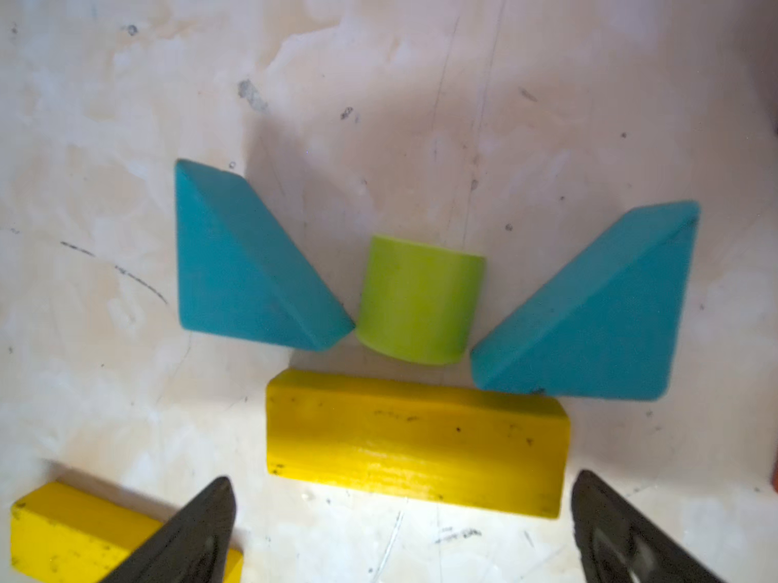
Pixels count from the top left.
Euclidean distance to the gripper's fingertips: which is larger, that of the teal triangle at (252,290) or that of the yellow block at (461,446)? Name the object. the teal triangle
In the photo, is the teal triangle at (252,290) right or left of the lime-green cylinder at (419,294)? left
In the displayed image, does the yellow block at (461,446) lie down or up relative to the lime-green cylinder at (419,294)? down
